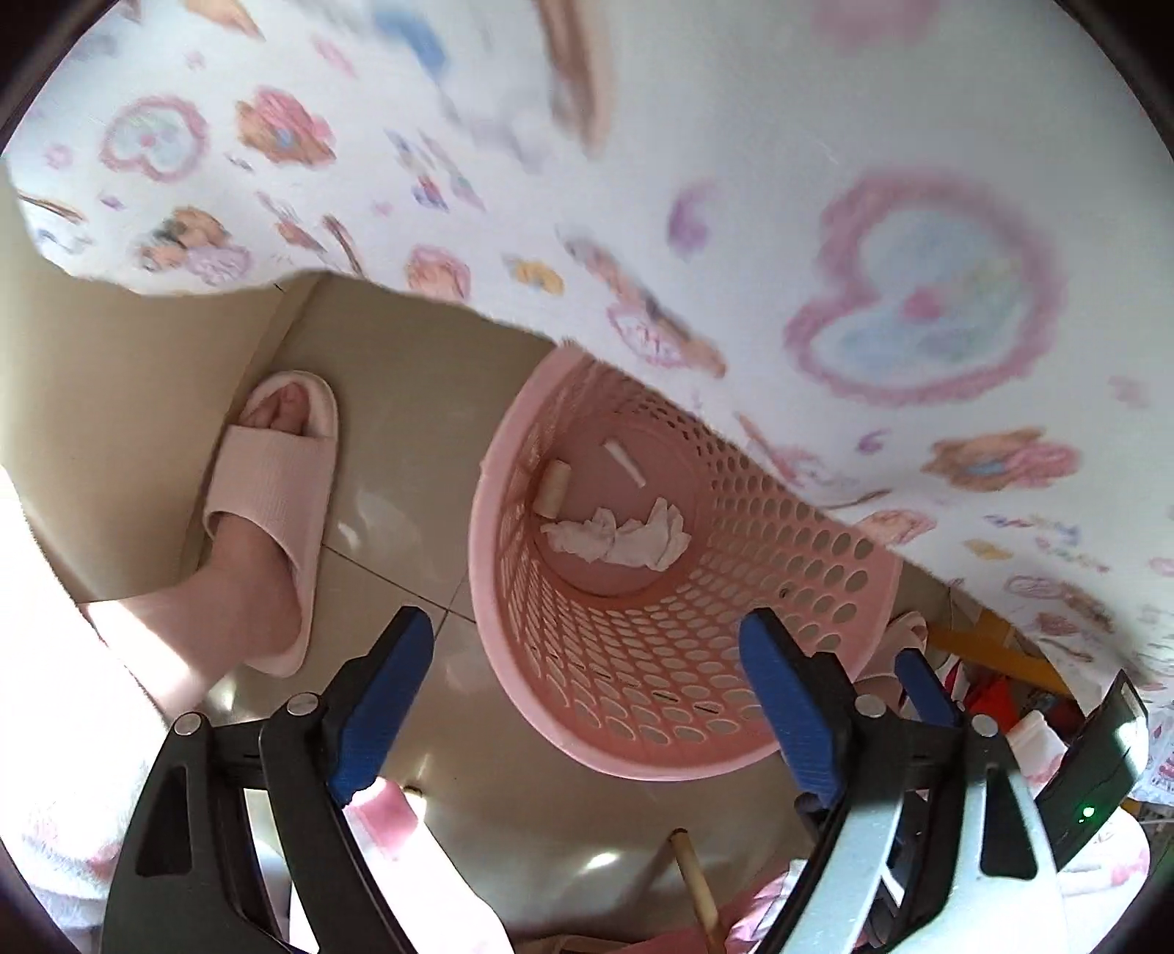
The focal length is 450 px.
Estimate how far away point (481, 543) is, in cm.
16.7
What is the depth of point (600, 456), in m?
0.385
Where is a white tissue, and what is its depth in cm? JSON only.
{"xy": [654, 544], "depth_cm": 39.8}
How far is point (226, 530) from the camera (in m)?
0.259
